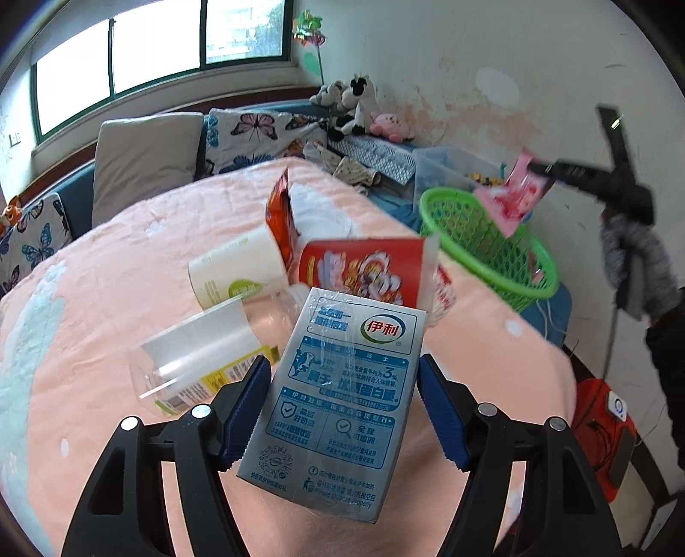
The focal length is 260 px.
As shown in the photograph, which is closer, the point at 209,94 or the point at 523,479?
the point at 523,479

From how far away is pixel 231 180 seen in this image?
443mm

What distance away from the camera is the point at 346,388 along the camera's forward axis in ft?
0.328

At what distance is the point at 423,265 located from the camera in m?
0.189

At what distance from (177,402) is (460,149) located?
120.2 centimetres

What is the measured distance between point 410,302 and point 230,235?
25.5 cm

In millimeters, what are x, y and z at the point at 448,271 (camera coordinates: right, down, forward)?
(126, -23, 293)

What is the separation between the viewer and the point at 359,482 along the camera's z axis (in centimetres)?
7.8

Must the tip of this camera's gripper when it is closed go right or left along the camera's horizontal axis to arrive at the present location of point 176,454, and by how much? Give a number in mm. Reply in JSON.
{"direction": "left", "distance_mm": 44}

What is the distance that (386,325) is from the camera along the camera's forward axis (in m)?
0.116

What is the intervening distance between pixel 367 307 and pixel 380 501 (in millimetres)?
85

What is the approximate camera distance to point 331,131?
3.816 feet

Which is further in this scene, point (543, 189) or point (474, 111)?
point (474, 111)

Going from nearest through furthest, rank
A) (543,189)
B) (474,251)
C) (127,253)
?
(543,189)
(127,253)
(474,251)

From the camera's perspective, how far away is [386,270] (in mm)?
198

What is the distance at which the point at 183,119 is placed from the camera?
77.5 cm

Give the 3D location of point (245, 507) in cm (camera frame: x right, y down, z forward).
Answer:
(-6.5, 14.6, 12.5)

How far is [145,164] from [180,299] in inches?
36.69

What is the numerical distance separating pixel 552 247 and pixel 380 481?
3.550 ft

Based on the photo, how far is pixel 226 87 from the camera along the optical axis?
1276 millimetres

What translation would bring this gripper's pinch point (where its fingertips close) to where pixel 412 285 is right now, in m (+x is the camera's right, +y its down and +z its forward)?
(0.053, -0.039, 0.060)

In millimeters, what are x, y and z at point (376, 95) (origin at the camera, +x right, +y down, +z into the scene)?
(187, -1040, 1111)

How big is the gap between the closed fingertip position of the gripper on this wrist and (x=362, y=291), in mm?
86

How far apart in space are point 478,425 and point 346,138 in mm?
1367

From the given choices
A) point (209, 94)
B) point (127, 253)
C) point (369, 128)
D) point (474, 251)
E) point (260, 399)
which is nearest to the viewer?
point (260, 399)

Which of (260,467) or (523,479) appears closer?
(260,467)

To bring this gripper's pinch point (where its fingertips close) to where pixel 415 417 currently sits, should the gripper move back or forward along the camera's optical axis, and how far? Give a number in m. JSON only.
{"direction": "forward", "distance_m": 0.051}
